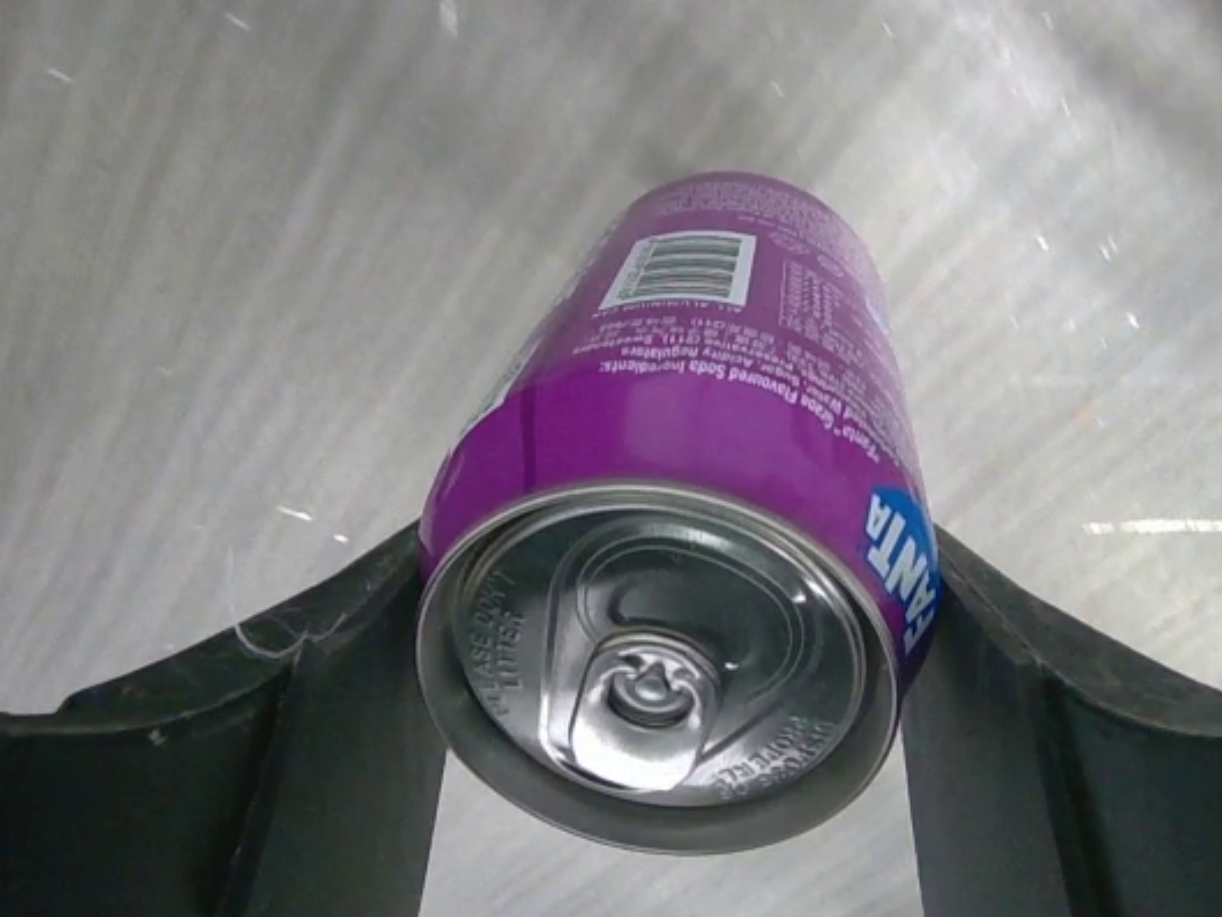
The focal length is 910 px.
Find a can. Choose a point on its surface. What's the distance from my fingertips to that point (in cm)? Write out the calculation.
Where the fingertips would meet: at (672, 527), depth ≈ 14.9 cm
Can: at (677, 610), depth ≈ 10.4 cm
Forward = object depth - fingertip depth = 10.4 - 14.9 = -4.5 cm
Right of the fingertips ≈ 0.1 cm
Down from the fingertips ≈ 0.4 cm
Straight-line distance = √(forward² + right² + down²) = √((-4.5)² + 0.1² + 0.4²) = 4.5 cm
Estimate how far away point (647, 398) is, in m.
0.101
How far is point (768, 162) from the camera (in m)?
0.237
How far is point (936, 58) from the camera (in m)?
0.219
